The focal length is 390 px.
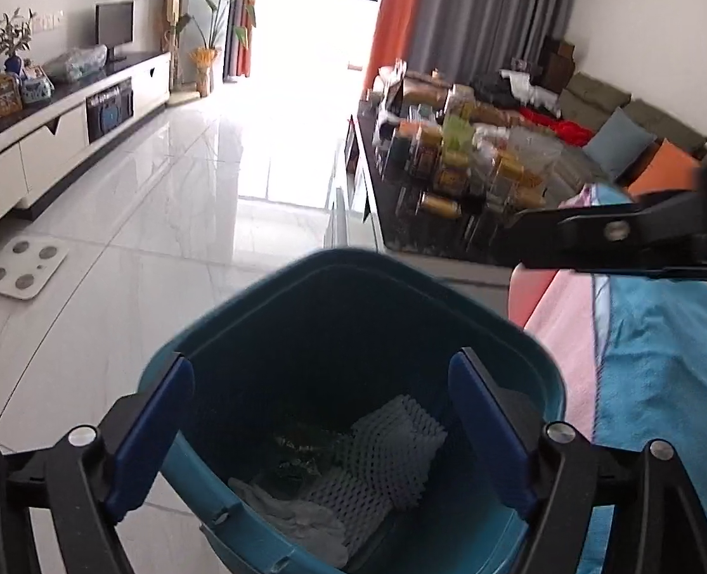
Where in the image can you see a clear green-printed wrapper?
(307, 445)

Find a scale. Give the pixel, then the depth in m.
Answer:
[22, 271], 0.906 m

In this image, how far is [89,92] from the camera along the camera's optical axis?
128.2 centimetres

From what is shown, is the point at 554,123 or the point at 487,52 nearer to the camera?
the point at 554,123

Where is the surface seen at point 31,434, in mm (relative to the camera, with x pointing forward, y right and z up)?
(585, -683, -347)

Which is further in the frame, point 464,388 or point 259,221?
point 259,221

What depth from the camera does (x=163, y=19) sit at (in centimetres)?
209.8

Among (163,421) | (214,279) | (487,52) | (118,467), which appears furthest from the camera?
(487,52)

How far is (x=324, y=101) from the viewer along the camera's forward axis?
9.777 ft

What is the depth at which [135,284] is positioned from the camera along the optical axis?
1.025 meters

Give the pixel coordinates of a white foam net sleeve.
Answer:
[390, 452]

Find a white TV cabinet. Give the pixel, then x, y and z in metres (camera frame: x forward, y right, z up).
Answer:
(32, 160), at (1.017, -1.182, 0.444)

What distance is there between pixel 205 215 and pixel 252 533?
4.712 ft

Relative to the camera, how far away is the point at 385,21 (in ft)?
9.178

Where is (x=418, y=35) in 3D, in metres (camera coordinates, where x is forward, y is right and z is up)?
(2.878, 0.618, 2.179)

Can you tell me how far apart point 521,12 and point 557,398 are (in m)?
3.822

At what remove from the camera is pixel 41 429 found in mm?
604

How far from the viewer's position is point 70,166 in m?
1.290

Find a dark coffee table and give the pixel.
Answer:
(444, 223)

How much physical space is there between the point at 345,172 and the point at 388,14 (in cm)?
196.3

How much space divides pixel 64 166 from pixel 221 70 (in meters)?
2.043

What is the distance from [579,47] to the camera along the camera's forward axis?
2.576 m

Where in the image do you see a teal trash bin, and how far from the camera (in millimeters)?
(539, 369), 213 millimeters
